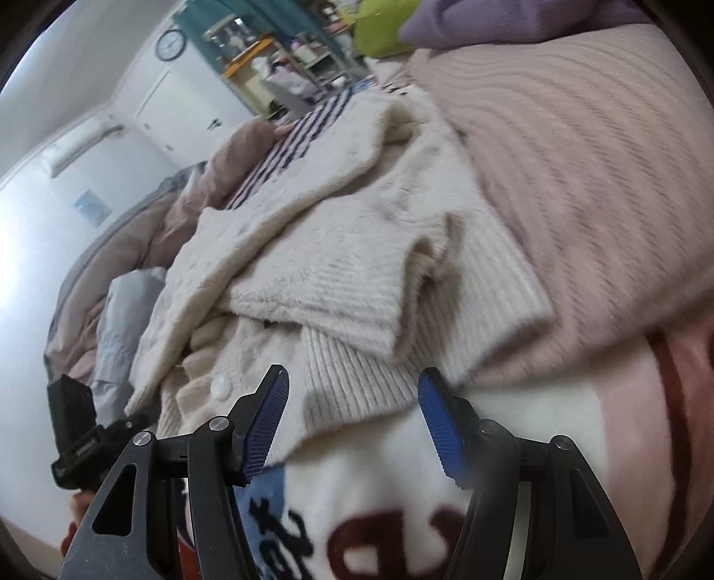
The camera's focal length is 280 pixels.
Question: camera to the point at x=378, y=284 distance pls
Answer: 12.4cm.

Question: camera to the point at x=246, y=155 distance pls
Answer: 82.6cm.

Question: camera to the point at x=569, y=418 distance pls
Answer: 7.3cm.

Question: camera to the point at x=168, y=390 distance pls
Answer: 21.3cm.

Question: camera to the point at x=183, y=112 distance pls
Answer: 224.7cm.

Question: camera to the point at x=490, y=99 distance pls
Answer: 13.9cm.

